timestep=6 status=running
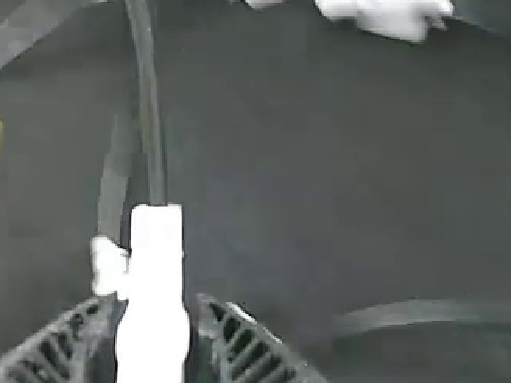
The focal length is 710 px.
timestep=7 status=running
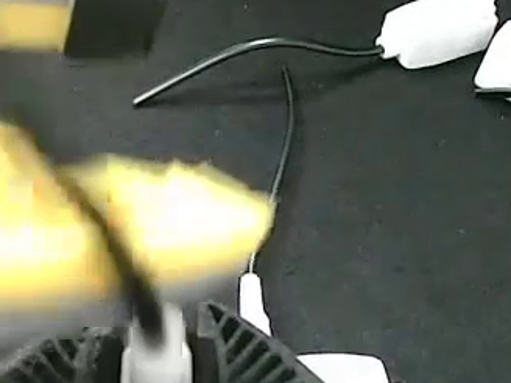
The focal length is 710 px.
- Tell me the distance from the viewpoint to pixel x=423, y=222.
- 29.1cm
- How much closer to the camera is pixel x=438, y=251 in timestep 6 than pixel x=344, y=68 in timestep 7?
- 9.3cm
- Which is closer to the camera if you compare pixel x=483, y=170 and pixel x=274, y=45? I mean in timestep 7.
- pixel x=483, y=170
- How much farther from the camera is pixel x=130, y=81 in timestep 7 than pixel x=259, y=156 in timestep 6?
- 6.3cm
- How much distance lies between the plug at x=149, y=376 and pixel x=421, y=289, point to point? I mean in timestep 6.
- 15.3cm
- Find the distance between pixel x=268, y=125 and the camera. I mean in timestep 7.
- 32.4cm
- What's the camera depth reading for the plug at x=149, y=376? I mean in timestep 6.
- 11.7cm
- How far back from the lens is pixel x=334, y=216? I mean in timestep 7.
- 29.2cm
